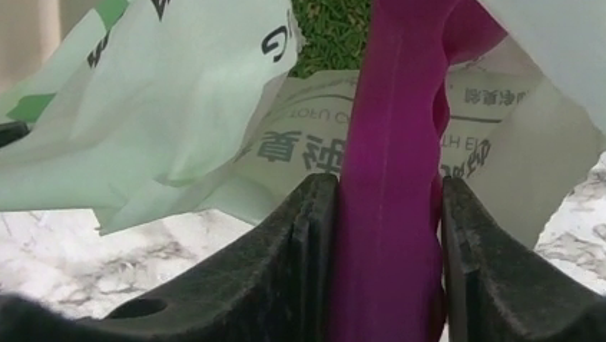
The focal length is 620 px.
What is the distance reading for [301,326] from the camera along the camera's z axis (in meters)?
0.096

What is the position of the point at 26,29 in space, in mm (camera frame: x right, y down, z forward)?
(-128, -68, 312)

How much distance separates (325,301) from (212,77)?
59 mm

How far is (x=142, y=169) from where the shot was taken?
0.505ft

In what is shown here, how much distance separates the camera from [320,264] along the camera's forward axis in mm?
112

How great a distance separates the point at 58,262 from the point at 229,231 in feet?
0.489

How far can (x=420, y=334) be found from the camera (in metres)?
0.113

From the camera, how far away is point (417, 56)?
153mm

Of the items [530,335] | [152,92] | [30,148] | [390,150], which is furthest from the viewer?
[30,148]

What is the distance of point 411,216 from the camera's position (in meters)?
0.127

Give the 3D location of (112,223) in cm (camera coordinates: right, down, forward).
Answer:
(-4.4, 1.2, 15.8)

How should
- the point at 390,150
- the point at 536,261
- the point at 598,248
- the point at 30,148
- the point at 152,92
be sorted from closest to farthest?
1. the point at 536,261
2. the point at 390,150
3. the point at 152,92
4. the point at 30,148
5. the point at 598,248

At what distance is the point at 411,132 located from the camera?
0.139 metres

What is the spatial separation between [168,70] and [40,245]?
382mm

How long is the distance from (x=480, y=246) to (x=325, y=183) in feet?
0.161

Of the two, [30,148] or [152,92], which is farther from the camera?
[30,148]

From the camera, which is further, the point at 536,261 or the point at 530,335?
the point at 536,261

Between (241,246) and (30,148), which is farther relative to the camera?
(30,148)

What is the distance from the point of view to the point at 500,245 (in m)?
0.096

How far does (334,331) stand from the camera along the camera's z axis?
0.116 metres

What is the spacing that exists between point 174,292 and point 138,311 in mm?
10

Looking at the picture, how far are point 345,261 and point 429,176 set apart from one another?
0.026 metres

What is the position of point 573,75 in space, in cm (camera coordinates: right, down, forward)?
(6.4, -2.2, 13.8)
